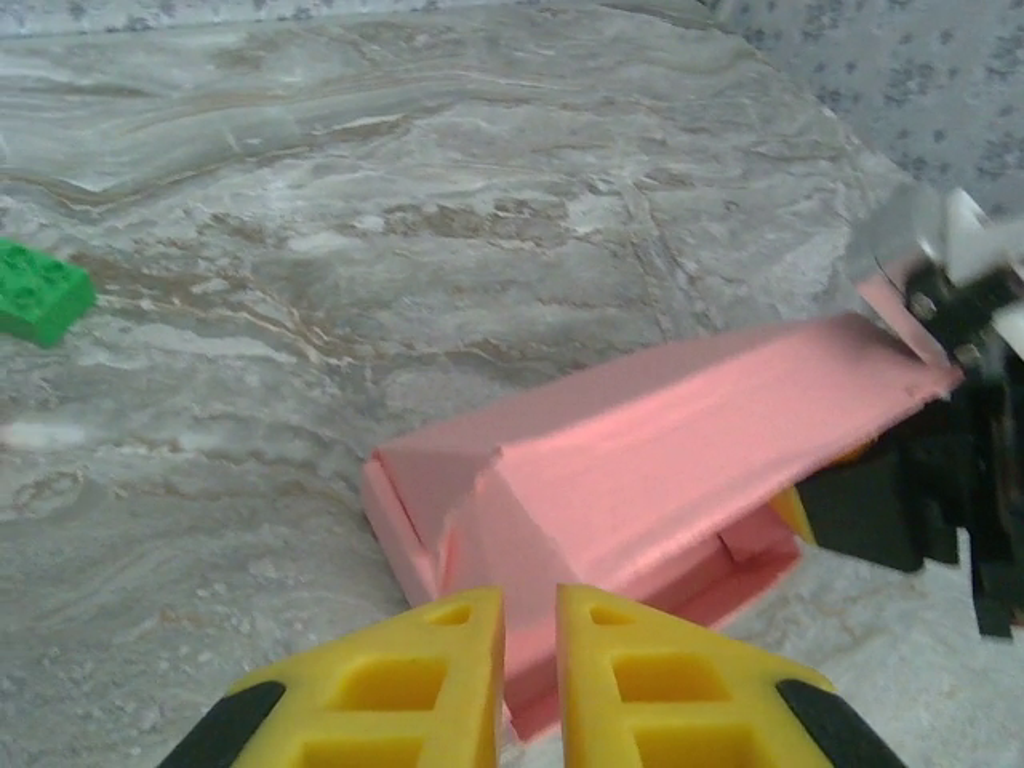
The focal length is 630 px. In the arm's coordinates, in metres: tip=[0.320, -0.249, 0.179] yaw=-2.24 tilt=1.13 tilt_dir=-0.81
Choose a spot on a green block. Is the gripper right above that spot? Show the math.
Green block: pixel (40, 292)
Where the gripper would land: (402, 761)
Error right in the image ≈ -0.171 m
Error up in the image ≈ 0.157 m
Image right, in the arm's axes = (cos(yaw), sin(yaw)) = (cos(-2.24), sin(-2.24)) = (-0.620, -0.784)
Image up, in the arm's axes = (-sin(yaw), cos(yaw)) = (0.784, -0.620)
Move = error right × image right + error up × image up = -0.171 × (-0.620, -0.784) + 0.157 × (0.784, -0.620) = (0.229, 0.037) m
Target = tip + move = (0.320, -0.249) + (0.229, 0.037) = (0.549, -0.212) m
Length of the move = √(0.229² + 0.037²) = 0.232 m
Lined up (within 0.02 m)? 0.232 ≥ 0.02, so no
